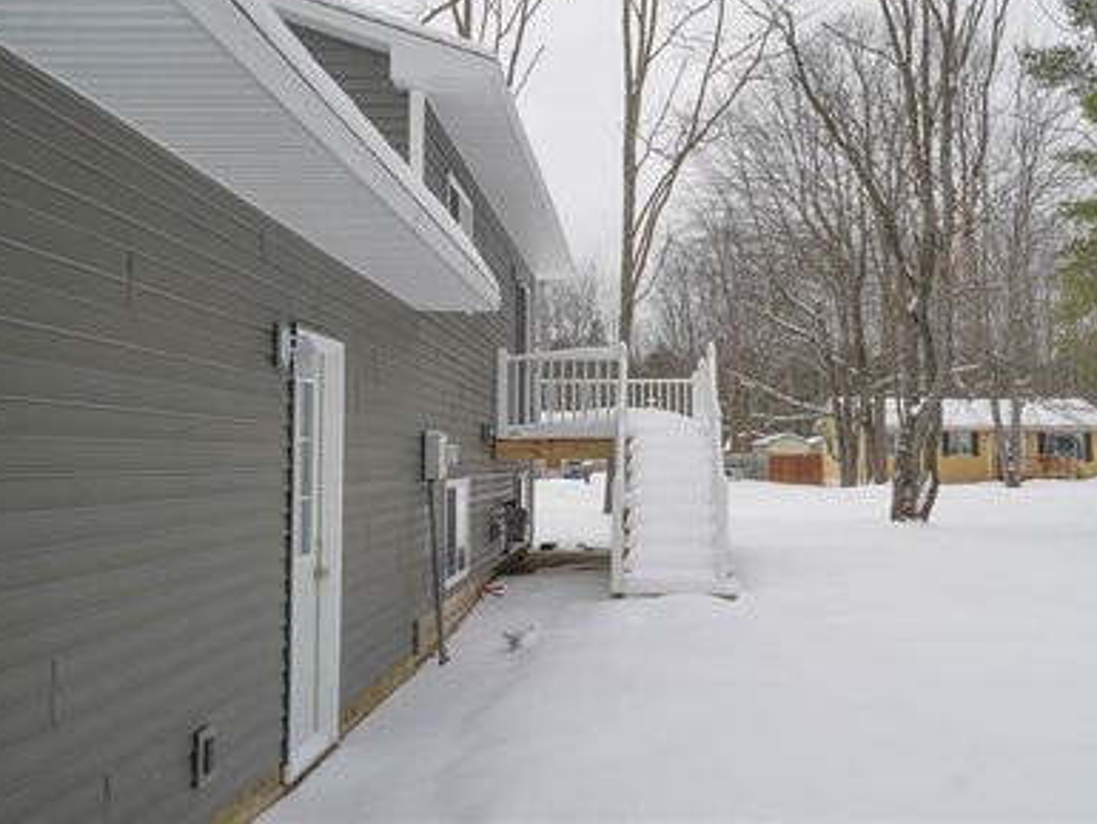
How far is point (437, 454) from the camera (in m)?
8.523
